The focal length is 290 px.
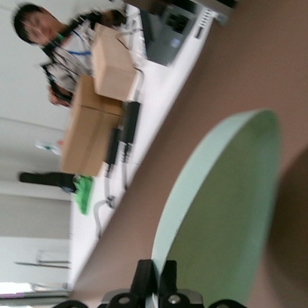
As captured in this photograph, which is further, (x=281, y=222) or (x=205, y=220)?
(x=281, y=222)

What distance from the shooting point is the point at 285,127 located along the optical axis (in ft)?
0.916

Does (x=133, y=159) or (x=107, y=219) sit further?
(x=107, y=219)

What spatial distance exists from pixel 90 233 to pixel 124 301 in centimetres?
95.3

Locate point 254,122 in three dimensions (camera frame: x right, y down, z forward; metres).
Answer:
(0.069, -0.021, 0.197)

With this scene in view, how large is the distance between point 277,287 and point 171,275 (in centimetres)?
16.7

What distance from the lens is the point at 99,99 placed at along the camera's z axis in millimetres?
891

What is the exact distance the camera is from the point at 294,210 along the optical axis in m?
0.253

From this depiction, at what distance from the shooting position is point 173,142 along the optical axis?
51.2cm

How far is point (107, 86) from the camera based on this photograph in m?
0.849

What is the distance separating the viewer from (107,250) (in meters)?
0.779

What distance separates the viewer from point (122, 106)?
35.47 inches

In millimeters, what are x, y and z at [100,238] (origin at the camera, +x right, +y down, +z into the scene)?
(-158, 252, 875)

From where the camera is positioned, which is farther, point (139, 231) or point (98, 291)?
point (98, 291)

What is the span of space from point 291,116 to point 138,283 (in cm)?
22.2

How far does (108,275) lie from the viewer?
2.388 ft

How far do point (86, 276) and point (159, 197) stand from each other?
577 mm
